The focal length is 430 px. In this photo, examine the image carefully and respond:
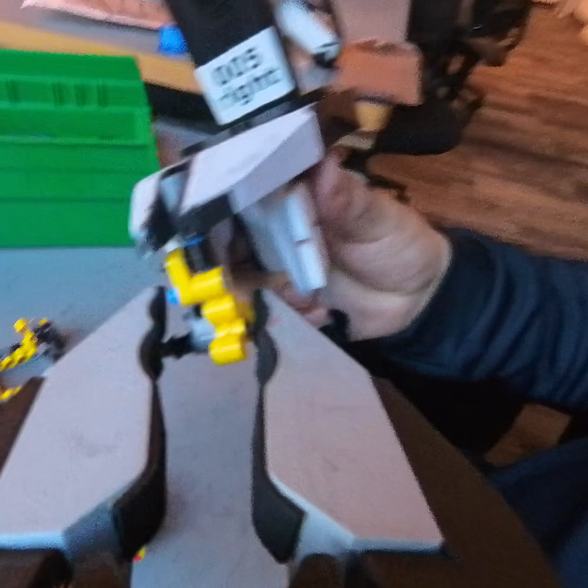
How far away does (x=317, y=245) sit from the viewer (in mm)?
149

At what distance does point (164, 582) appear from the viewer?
0.194m

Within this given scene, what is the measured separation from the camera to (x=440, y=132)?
1.483 metres

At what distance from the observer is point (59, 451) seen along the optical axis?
68 millimetres

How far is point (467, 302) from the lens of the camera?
0.299 meters

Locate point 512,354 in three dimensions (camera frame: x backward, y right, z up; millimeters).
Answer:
(-321, 141, -44)

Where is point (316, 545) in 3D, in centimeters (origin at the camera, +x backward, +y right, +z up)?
(-6.5, 0.3, -3.9)

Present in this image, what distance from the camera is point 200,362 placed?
0.304 meters

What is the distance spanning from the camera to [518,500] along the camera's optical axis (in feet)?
0.900

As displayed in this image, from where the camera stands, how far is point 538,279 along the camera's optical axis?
12.67 inches

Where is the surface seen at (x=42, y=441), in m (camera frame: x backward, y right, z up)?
(-0.069, -0.046, -0.027)

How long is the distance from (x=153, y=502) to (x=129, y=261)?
331 mm

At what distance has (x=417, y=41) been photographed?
1635 mm
